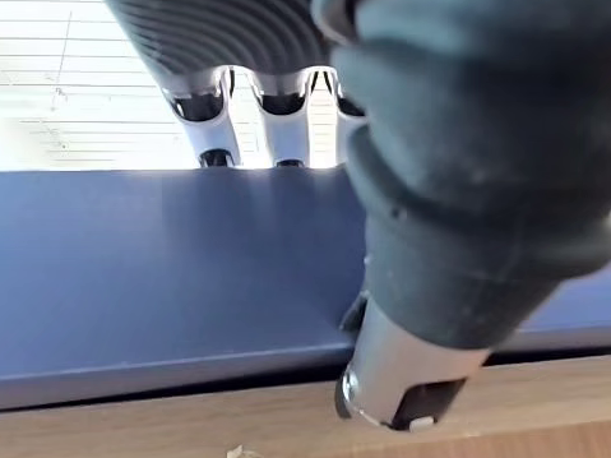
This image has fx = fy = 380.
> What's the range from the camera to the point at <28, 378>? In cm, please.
9.3 centimeters
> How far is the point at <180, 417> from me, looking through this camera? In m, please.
0.110 meters
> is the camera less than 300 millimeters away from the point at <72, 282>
Yes
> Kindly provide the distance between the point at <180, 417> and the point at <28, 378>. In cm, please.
3.8 centimeters
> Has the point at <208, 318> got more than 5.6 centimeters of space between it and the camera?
Yes
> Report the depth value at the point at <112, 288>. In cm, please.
10.1 centimeters
